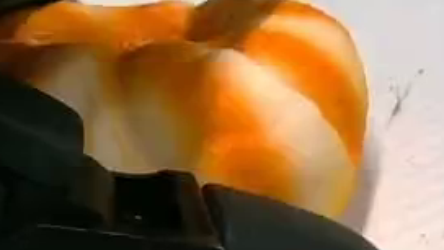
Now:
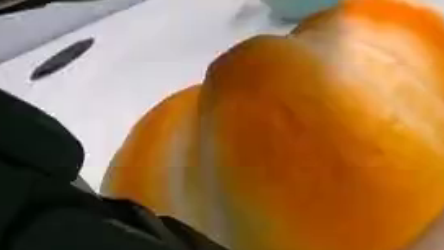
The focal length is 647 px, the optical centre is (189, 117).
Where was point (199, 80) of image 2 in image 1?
out of view
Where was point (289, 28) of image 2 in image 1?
out of view
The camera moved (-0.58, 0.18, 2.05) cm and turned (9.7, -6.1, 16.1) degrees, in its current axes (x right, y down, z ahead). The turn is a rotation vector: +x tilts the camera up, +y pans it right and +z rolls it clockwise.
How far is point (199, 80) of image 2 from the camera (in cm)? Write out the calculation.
Same point in image 1: out of view, so can't triangulate
Depth ≈ 30.3 cm
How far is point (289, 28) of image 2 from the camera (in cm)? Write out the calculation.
Same point in image 1: out of view, so can't triangulate
Depth ≈ 30.4 cm
